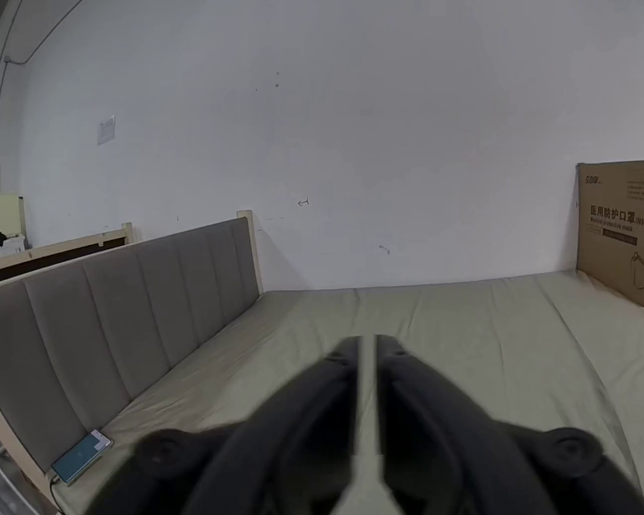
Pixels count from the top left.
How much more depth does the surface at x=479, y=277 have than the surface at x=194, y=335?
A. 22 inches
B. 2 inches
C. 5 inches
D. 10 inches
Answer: D.
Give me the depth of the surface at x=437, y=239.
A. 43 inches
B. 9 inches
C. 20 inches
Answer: A.
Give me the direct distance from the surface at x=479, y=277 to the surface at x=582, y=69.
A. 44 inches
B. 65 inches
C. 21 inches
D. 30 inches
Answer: A.
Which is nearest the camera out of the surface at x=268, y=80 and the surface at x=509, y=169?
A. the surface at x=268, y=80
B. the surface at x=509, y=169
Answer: B.
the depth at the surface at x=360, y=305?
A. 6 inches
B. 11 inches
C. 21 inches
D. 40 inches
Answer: D.
